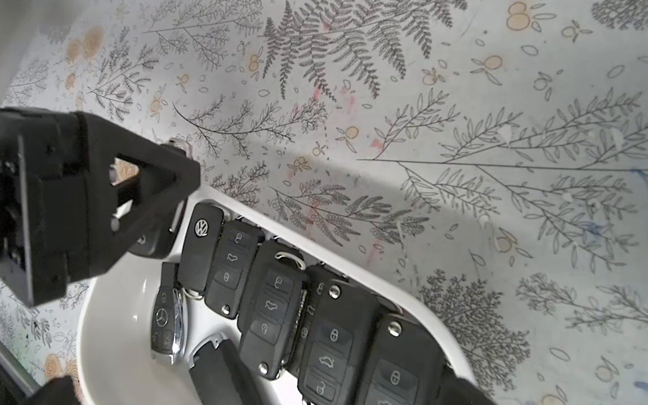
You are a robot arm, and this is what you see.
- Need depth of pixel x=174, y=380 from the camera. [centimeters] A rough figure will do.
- Approx. 29cm
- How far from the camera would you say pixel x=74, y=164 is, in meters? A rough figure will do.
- Approx. 0.14m
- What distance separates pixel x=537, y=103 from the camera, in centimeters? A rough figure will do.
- Approx. 23cm
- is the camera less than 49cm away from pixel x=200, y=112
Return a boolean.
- True
